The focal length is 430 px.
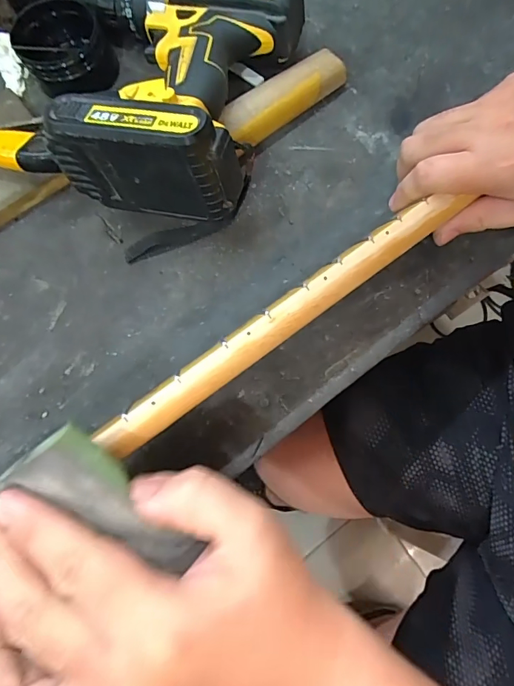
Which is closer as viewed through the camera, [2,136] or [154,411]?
[154,411]

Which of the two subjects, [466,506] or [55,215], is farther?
[466,506]

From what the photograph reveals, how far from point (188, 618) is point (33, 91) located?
40.9cm

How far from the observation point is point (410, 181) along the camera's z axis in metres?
0.254

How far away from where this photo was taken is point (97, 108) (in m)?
0.246

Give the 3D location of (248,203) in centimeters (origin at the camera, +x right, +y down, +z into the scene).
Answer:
(-0.5, -11.2, 32.9)

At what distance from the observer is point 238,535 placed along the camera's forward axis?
0.704 ft

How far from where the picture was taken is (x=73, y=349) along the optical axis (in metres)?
0.321

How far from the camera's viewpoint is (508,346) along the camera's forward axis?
43.8cm

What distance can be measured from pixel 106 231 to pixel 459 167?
257 mm

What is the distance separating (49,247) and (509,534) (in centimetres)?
47.1

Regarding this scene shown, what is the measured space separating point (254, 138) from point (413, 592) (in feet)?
3.271

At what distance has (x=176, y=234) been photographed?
1.066 feet

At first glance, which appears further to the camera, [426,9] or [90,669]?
[426,9]

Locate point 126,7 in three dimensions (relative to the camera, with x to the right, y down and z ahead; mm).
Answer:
(-102, -269, 327)

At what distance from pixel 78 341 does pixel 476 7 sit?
0.447 m

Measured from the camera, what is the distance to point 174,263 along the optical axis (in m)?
0.326

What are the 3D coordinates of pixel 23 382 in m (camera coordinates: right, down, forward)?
(-0.158, 0.024, 0.320)

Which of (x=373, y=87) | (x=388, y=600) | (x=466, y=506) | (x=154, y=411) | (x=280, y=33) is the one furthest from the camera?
(x=388, y=600)

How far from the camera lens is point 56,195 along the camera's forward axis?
1.138 ft

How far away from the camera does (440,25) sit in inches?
13.41

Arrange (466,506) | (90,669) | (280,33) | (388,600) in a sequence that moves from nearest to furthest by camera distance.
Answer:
(90,669), (280,33), (466,506), (388,600)

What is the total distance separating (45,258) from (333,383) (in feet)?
0.772
